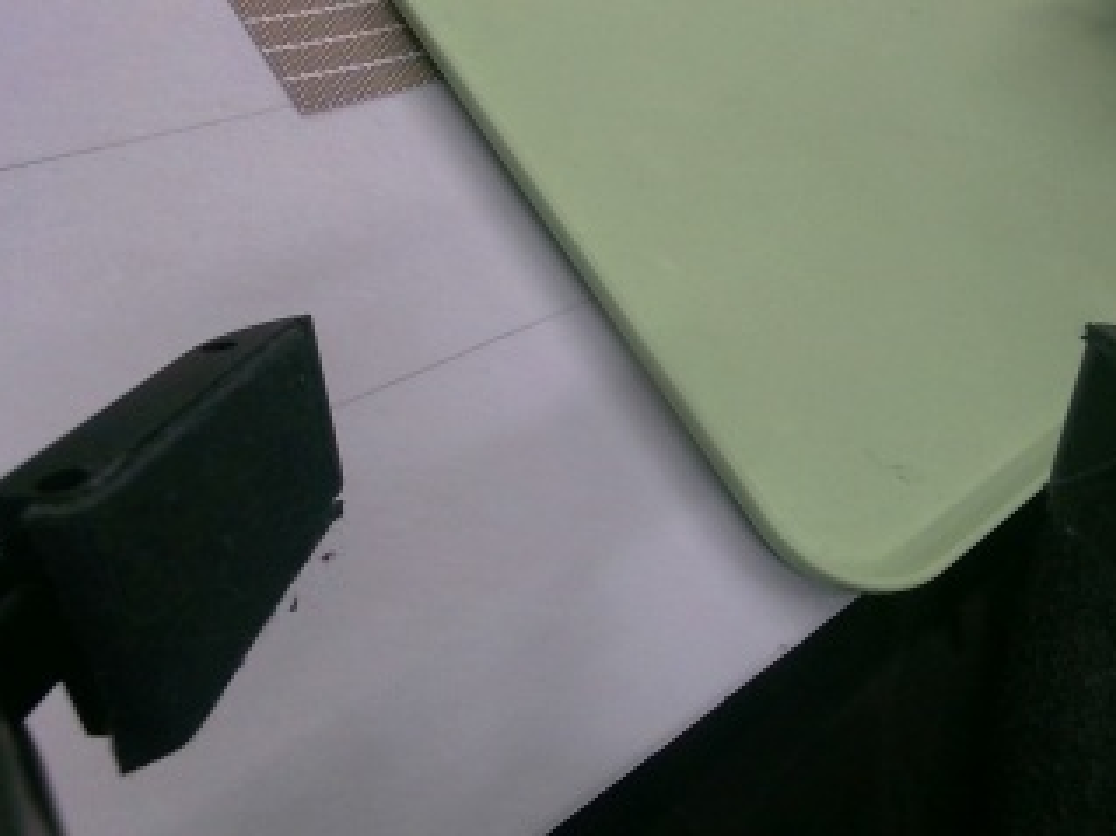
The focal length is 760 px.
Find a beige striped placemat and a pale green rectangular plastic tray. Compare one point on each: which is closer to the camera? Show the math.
Beige striped placemat: at (341, 50), depth ≈ 22.9 cm
Pale green rectangular plastic tray: at (862, 187), depth ≈ 26.3 cm
Compare the depths: 22.9 < 26.3
Closer to the camera: beige striped placemat
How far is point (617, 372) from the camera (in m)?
0.21
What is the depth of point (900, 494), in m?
0.21
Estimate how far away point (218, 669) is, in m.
0.07
